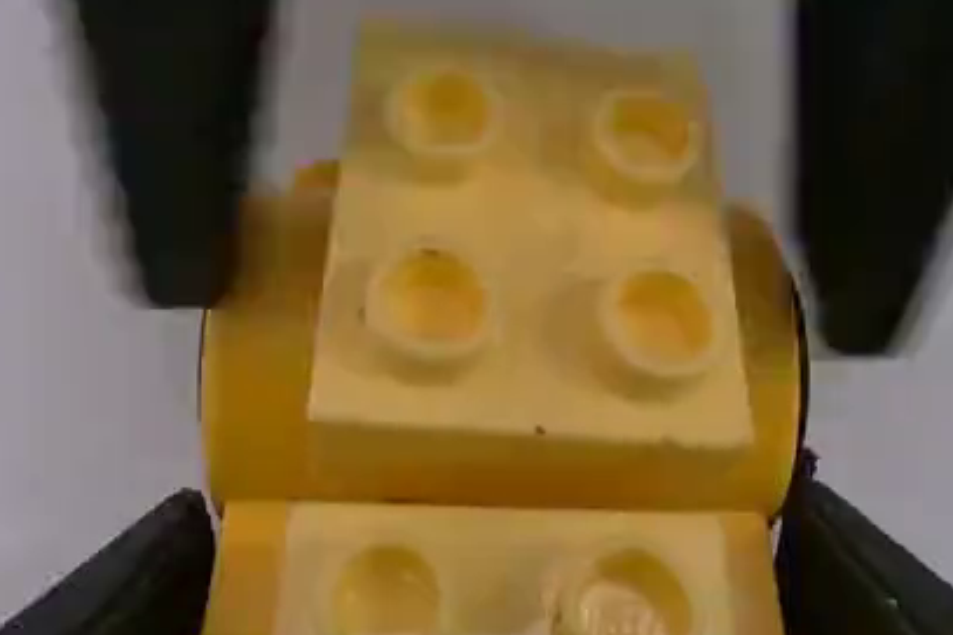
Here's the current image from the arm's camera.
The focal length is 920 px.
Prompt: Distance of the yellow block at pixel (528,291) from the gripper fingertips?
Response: roughly 1.5 in

